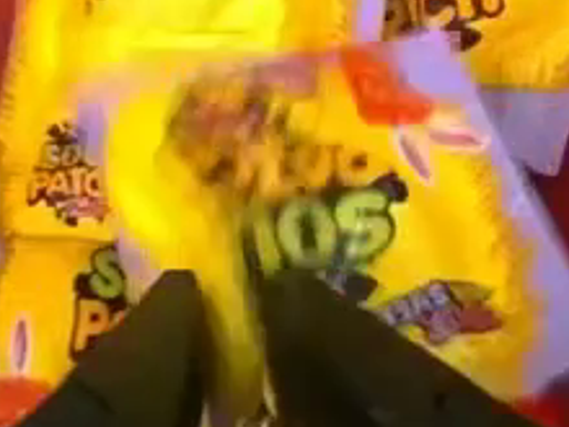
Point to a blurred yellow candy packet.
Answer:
(329,195)

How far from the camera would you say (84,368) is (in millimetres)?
74

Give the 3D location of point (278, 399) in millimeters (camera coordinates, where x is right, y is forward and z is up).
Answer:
(-1, 97, -21)

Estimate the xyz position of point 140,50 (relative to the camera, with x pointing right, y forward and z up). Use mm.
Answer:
(-27, 157, 31)

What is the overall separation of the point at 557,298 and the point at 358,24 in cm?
5.9

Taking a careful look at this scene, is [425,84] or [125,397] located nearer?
[125,397]

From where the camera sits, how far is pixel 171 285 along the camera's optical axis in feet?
0.320

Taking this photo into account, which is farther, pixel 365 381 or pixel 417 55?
pixel 417 55

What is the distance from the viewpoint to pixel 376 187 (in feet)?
0.453

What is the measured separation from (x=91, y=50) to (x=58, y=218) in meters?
0.034

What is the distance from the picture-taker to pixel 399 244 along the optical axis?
0.452ft

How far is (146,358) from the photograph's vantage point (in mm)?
77

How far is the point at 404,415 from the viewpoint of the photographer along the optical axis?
70 mm

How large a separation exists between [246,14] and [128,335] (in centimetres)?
9.0

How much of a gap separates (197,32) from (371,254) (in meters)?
0.055

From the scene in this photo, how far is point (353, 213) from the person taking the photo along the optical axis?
0.442 ft

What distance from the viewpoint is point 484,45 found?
165 millimetres

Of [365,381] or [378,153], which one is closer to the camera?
[365,381]
